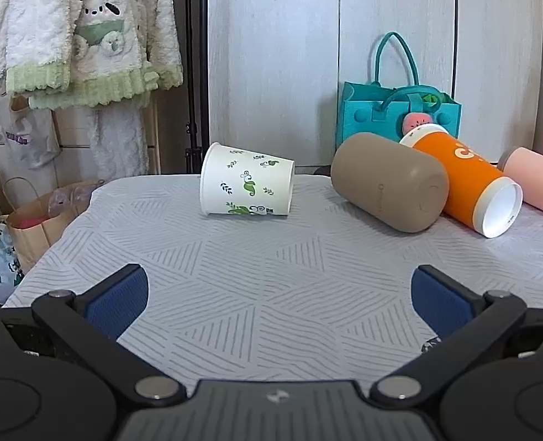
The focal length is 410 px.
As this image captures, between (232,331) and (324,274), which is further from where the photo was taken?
(324,274)

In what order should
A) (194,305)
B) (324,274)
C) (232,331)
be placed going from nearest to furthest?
(232,331), (194,305), (324,274)

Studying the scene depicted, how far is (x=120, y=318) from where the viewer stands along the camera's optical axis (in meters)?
0.122

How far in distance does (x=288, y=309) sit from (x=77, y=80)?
2.081 feet

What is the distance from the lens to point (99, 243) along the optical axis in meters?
0.343

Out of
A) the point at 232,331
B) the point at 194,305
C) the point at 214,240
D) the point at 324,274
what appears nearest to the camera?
the point at 232,331

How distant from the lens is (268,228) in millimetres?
383

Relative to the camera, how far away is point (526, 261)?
1.040 feet

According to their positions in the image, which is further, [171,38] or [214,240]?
[171,38]

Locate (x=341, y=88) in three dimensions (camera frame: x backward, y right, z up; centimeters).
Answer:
(-105.9, 19.0, 35.4)

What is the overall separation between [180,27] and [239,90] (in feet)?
0.950

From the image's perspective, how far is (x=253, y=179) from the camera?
1.219ft

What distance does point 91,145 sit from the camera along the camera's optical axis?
3.337 ft

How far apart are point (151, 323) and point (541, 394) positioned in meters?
0.237

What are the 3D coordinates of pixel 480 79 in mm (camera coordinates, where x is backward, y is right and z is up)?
(-1072, 632, 408)

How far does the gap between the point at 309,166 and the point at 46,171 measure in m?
0.877

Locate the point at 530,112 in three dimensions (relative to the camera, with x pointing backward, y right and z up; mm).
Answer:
(-1129, 852, 332)

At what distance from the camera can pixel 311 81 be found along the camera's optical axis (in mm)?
1051

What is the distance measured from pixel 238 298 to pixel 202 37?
0.875 metres

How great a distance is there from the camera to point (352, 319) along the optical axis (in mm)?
261

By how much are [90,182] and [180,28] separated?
0.517m

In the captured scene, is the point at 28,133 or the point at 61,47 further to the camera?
the point at 28,133

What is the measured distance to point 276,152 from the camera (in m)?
1.126
